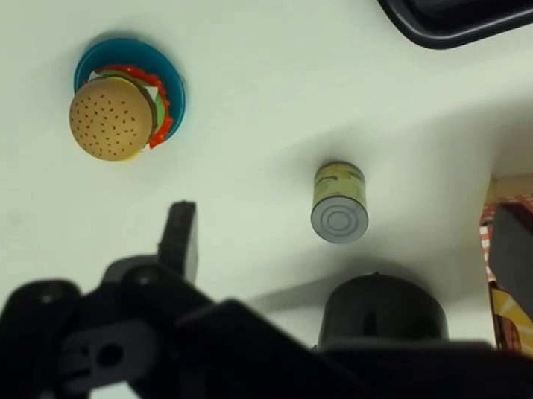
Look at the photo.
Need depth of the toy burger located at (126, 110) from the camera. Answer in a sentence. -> From where the picture was taken, the toy burger located at (126, 110) is about 41.2 cm away.
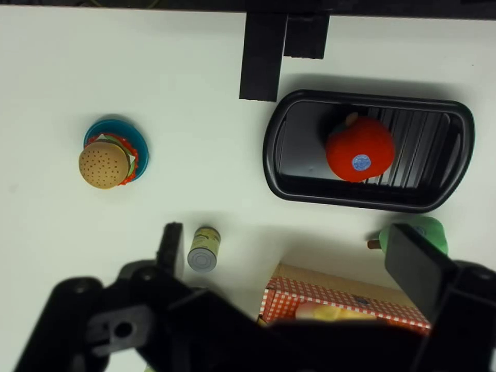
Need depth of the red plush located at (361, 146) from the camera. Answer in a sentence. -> From where the picture was taken, the red plush located at (361, 146) is about 44.4 cm away.
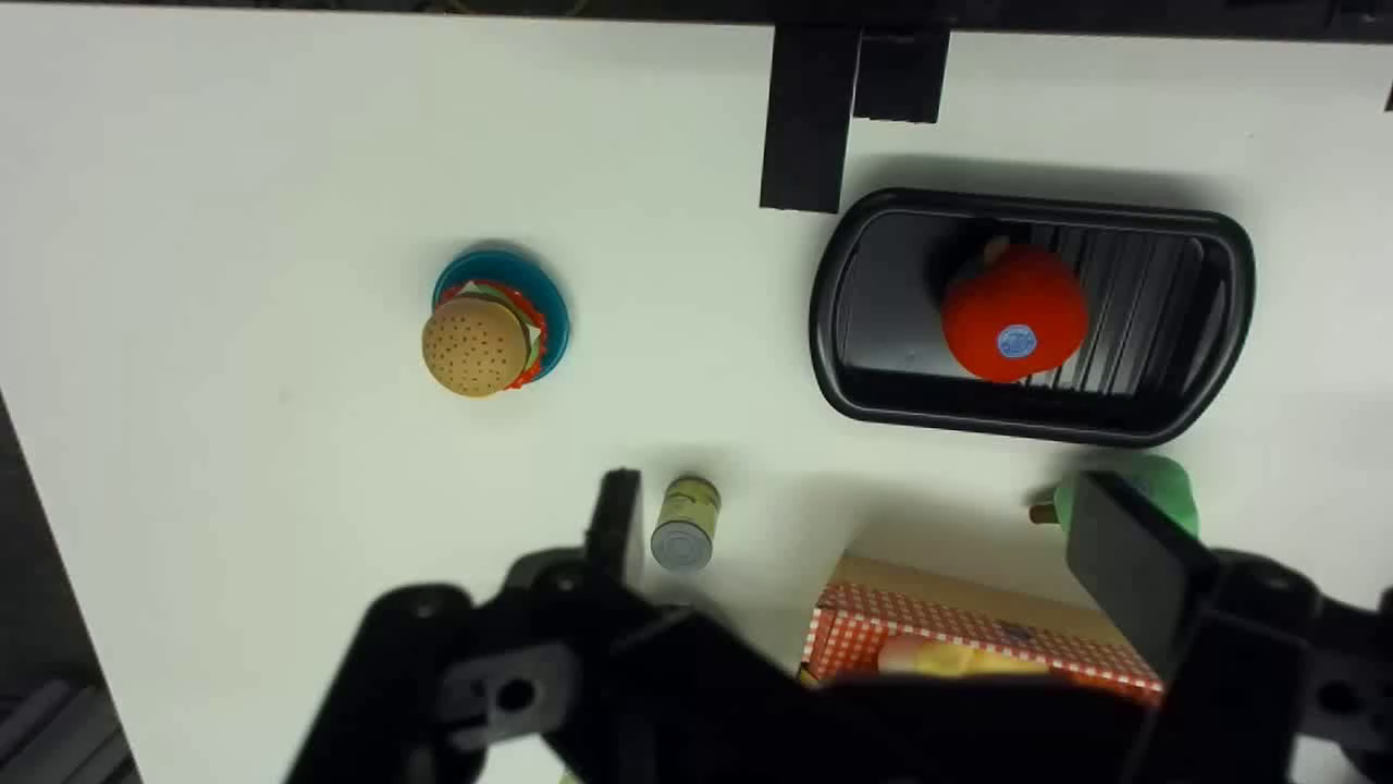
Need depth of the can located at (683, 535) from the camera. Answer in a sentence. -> From where the picture was taken, the can located at (683, 535) is about 54.7 cm away.
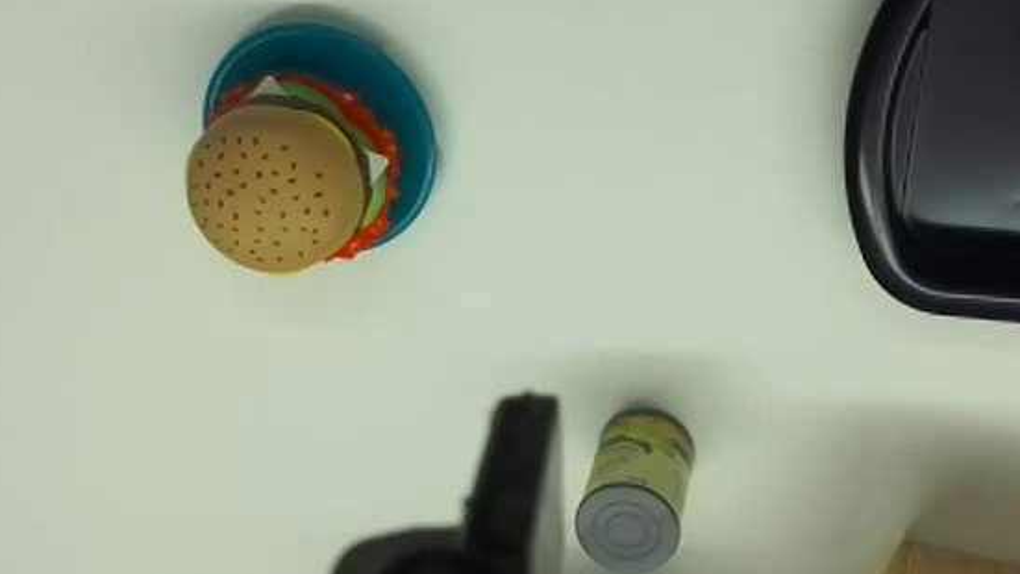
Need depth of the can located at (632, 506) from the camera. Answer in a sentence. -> From where the picture was taken, the can located at (632, 506) is about 54.6 cm away.
